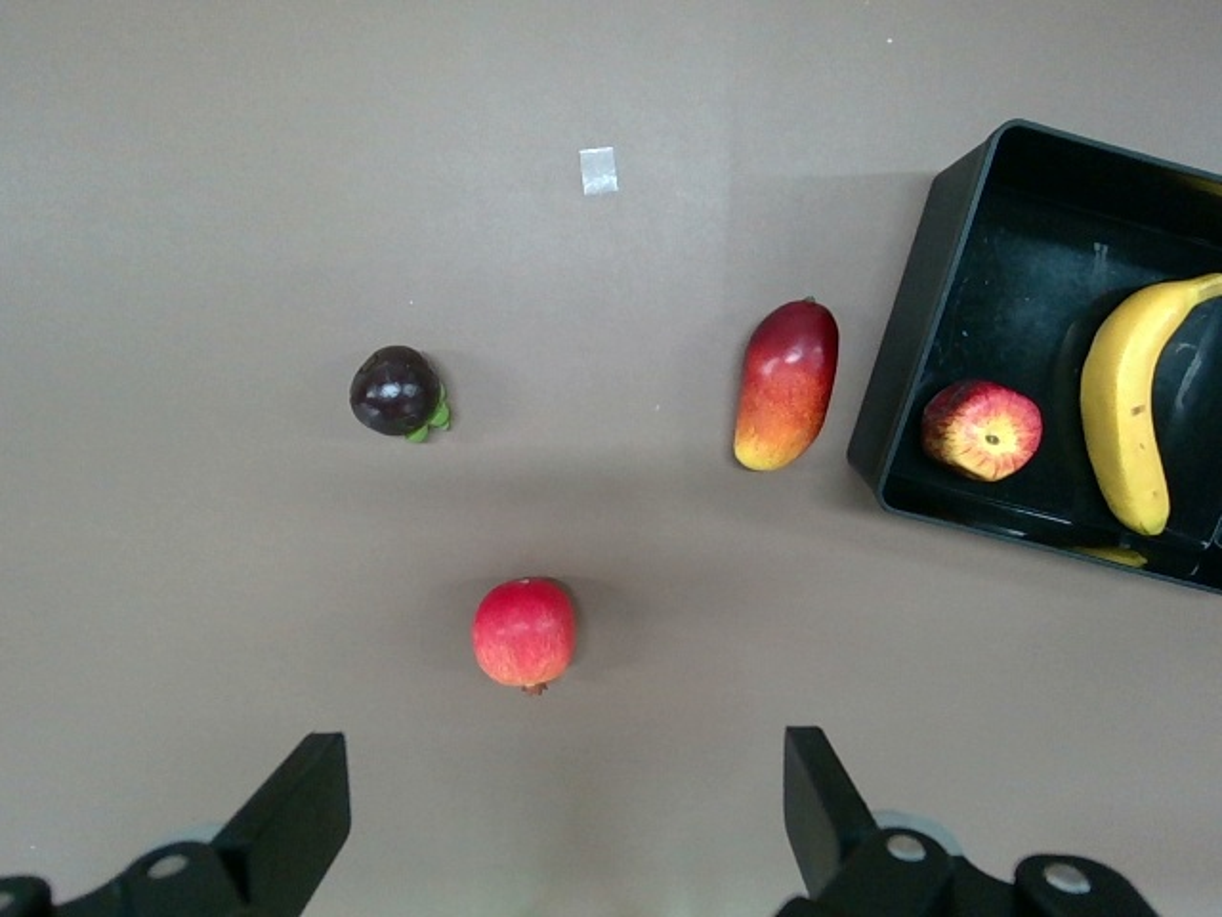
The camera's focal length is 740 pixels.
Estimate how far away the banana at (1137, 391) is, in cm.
52.8
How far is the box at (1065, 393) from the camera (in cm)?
48.2
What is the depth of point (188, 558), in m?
0.57
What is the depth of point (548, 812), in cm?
62.5
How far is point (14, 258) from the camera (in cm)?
52.5
